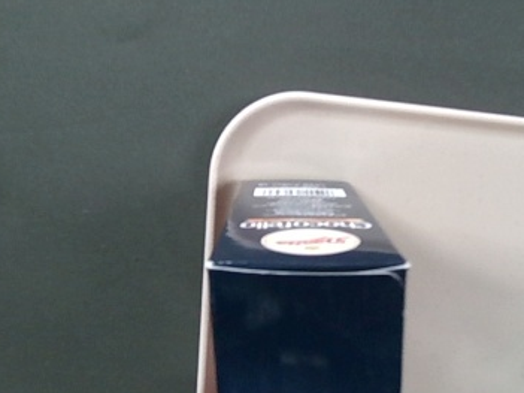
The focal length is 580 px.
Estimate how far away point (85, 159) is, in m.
0.235
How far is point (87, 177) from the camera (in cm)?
23.7
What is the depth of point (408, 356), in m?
0.265
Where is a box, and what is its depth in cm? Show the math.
Location: (306, 271)
Endpoints: (217, 377), (400, 377)
Apparent size = 400 − 217 = 183 px
True size ≈ 4.1 cm
Depth = focal length × true size ÷ apparent size = 580 × 4.1 ÷ 183 = 13.0 cm
